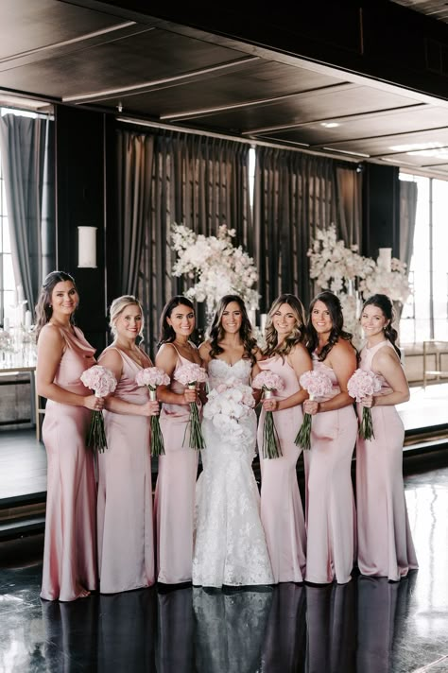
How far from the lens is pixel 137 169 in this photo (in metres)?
9.12

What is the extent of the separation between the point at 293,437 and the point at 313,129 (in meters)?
5.14

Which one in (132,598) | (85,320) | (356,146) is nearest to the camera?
(132,598)

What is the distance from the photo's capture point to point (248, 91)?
23.4 ft

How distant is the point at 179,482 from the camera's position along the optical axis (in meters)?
4.83

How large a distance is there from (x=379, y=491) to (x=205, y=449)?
3.67 feet

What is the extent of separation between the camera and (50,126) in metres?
8.50

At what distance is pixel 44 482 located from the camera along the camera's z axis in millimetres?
6227

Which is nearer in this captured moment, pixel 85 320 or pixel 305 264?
pixel 85 320

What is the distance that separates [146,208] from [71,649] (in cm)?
617

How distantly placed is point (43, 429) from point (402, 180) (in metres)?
11.0

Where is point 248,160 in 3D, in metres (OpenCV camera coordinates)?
(0.31, -2.28, 10.45)

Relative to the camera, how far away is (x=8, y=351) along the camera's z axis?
817cm

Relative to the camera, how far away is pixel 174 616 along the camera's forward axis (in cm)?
429

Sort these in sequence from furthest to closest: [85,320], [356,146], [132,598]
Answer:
1. [356,146]
2. [85,320]
3. [132,598]

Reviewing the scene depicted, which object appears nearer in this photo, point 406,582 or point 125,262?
point 406,582

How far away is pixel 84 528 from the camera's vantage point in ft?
15.4

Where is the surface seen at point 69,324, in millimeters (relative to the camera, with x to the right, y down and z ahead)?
(-916, -70, 4789)

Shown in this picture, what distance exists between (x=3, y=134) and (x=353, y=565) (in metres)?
6.24

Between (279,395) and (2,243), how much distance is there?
5655 mm

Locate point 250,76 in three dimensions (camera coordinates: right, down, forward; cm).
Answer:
(22, -210, 650)

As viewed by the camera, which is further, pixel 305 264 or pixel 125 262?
pixel 305 264

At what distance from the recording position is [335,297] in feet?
16.2
